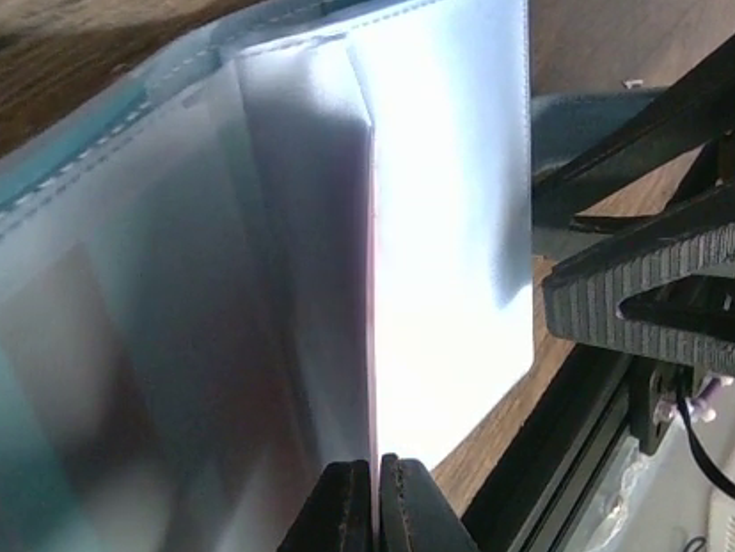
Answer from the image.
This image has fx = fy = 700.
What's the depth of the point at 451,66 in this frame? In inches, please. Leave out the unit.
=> 4.6
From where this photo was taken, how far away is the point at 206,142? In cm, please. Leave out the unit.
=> 9.3
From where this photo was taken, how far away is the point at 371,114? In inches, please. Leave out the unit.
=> 4.2
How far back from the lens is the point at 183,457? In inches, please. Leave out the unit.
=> 4.1
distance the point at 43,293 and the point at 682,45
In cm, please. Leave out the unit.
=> 23.9
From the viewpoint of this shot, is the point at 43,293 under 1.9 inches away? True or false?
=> False.
